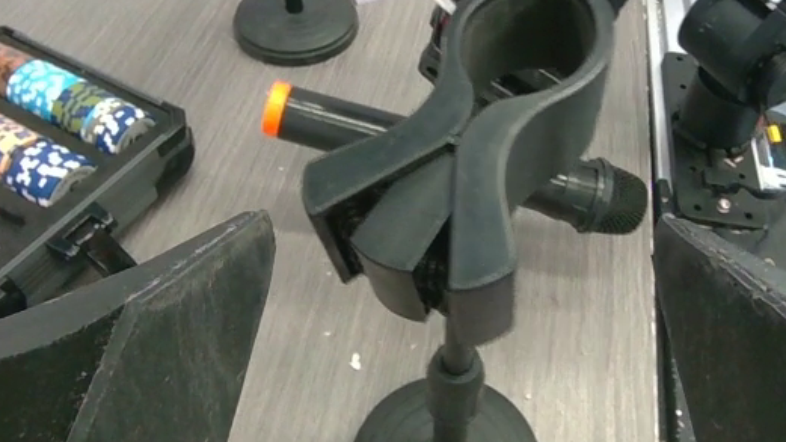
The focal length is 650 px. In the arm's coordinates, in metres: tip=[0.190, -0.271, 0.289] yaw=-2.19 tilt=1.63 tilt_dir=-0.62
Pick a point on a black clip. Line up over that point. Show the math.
Black clip: at (417, 193)
Where the gripper would land: (458, 226)
Error right in the image ≈ -0.010 m
Error up in the image ≈ 0.002 m
Image right, in the arm's axes = (cos(yaw), sin(yaw)) = (cos(-2.19), sin(-2.19)) = (-0.580, -0.814)
Image up, in the arm's axes = (-sin(yaw), cos(yaw)) = (0.814, -0.580)
Move = error right * image right + error up * image up = -0.010 * (-0.580, -0.814) + 0.002 * (0.814, -0.580) = (0.007, 0.007) m
Target = tip + move = (0.190, -0.271) + (0.007, 0.007) = (0.197, -0.264) m
Distance to move = sqrt(0.007^2 + 0.007^2) = 0.010 m
Lined up to begin with (within 0.02 m)? 0.010 < 0.02, so yes
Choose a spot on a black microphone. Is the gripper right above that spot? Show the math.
Black microphone: at (593, 196)
Where the gripper would land: (458, 226)
Error right in the image ≈ 0.090 m
Error up in the image ≈ 0.168 m
Image right, in the arm's axes = (cos(yaw), sin(yaw)) = (cos(-2.19), sin(-2.19)) = (-0.580, -0.814)
Image up, in the arm's axes = (-sin(yaw), cos(yaw)) = (0.814, -0.580)
Move = error right * image right + error up * image up = 0.090 * (-0.580, -0.814) + 0.168 * (0.814, -0.580) = (0.085, -0.171) m
Target = tip + move = (0.190, -0.271) + (0.085, -0.171) = (0.275, -0.442) m
Distance to move = sqrt(0.085^2 + (-0.171)^2) = 0.191 m
Lined up (within 0.02 m)? 0.191 >= 0.02, so no
